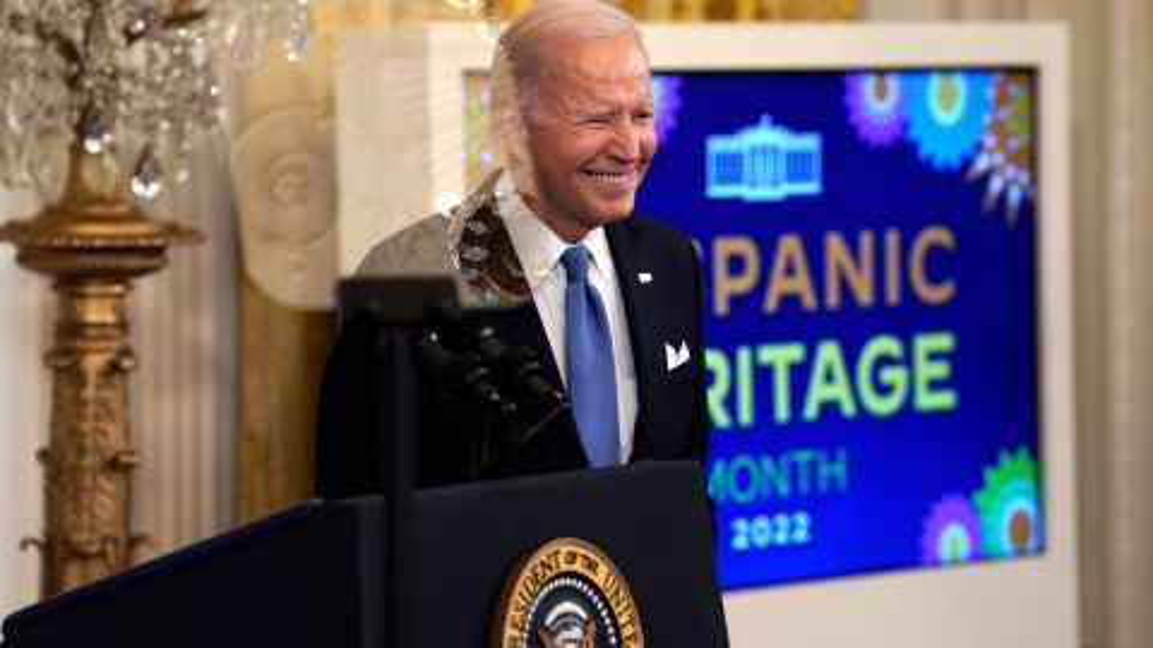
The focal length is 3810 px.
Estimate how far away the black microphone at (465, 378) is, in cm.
328.3
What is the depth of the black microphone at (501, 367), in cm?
330.9
